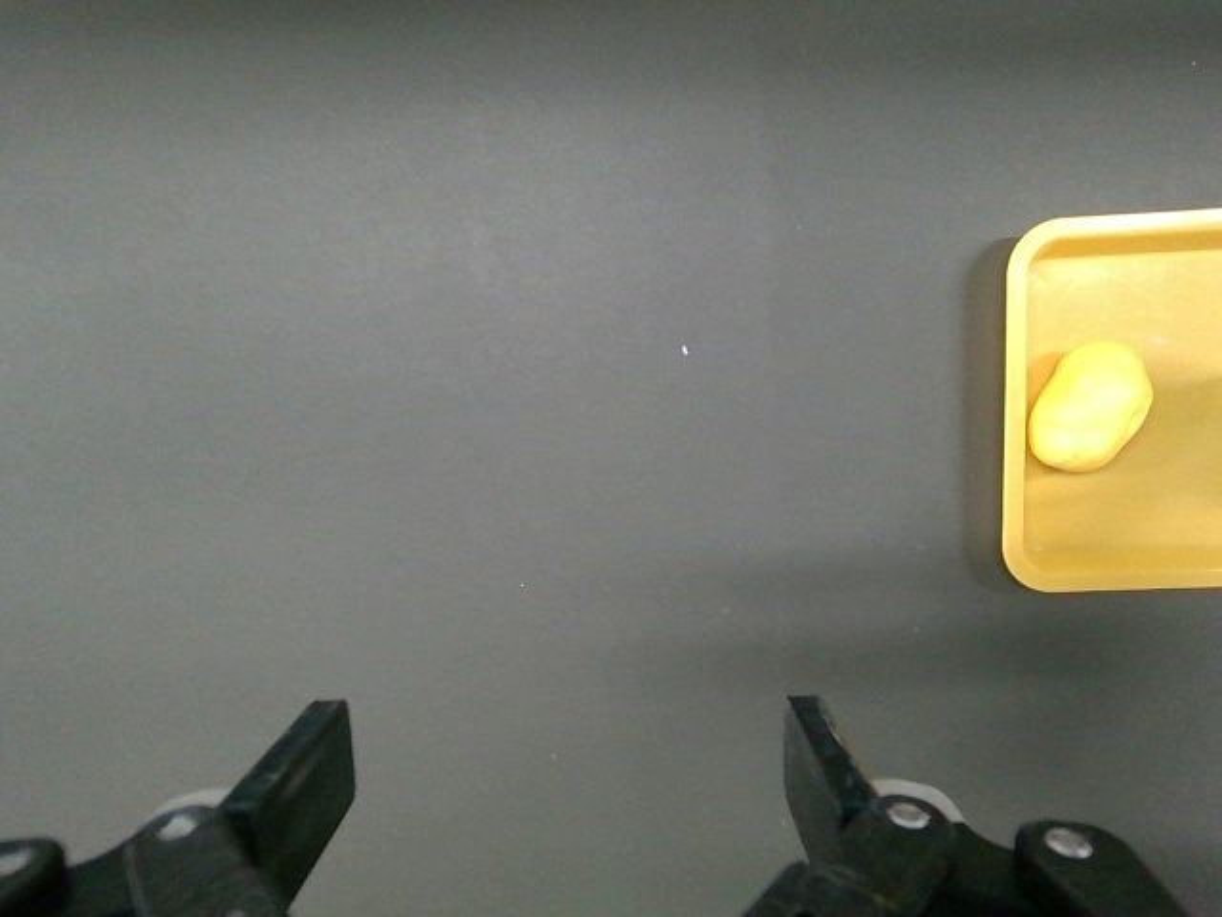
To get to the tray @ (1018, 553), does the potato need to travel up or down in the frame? down
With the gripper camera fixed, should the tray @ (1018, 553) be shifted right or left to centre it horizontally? left
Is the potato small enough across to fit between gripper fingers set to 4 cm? no
